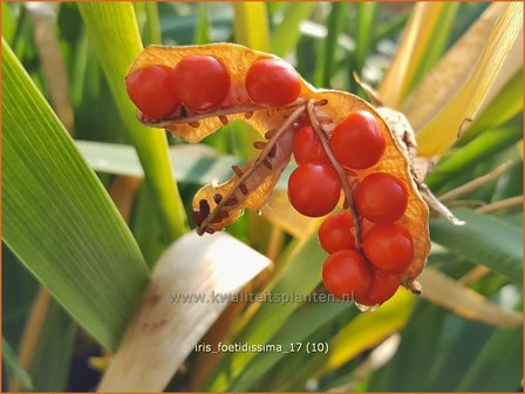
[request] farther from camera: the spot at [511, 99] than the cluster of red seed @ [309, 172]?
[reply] Yes
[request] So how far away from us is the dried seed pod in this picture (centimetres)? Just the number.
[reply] 17.4
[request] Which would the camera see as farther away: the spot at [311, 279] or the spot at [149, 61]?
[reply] spot at [311, 279]
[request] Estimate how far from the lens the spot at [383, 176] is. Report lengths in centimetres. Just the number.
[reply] 16.6
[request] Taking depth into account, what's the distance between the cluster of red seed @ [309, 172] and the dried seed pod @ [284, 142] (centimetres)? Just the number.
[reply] 1.0
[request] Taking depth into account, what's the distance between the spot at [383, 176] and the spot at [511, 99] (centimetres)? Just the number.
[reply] 10.1
